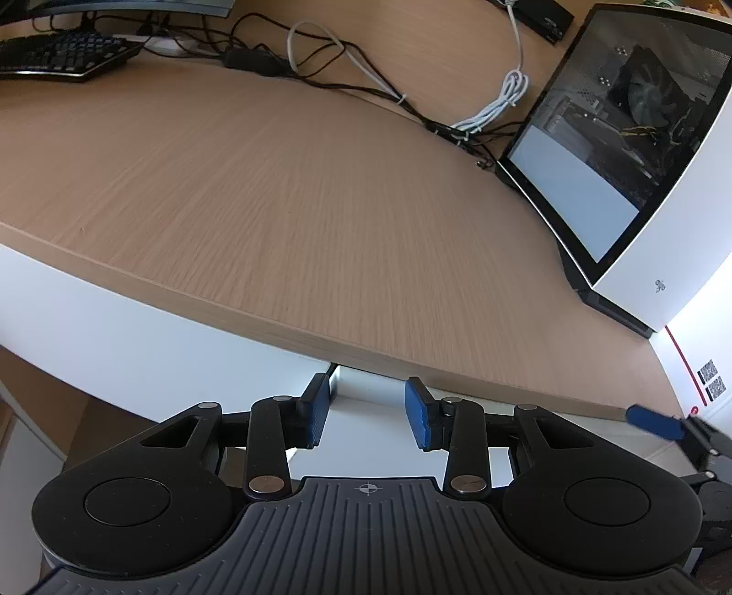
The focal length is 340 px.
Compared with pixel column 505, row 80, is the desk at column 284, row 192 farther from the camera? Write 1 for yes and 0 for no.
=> 0
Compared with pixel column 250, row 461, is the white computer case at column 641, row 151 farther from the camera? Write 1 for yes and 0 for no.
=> 1
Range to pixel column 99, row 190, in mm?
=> 144 mm
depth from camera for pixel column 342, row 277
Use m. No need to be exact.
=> 0.18 m
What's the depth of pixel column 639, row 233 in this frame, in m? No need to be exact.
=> 0.26 m
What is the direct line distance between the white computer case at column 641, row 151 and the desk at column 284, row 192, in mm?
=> 376 mm
